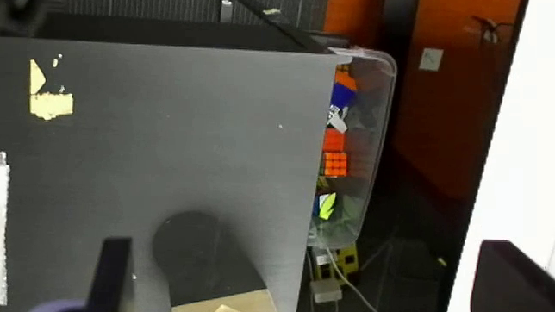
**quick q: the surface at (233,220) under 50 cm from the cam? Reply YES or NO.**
NO

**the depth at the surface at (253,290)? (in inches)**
35.6 in

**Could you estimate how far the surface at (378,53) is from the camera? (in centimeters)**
147.3 cm

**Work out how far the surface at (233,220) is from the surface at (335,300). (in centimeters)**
118.1 cm

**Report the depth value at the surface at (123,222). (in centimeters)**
81.0 cm

